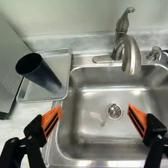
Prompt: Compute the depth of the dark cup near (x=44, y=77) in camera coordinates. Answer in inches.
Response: 12.3 inches

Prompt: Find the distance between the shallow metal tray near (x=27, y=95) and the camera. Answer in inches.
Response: 17.0 inches

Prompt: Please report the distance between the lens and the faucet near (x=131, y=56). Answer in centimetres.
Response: 20.6 centimetres

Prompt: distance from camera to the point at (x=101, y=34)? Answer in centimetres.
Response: 44.1 centimetres

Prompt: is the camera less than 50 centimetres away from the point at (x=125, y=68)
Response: yes

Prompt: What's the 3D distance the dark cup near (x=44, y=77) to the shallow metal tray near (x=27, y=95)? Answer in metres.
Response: 0.194 metres

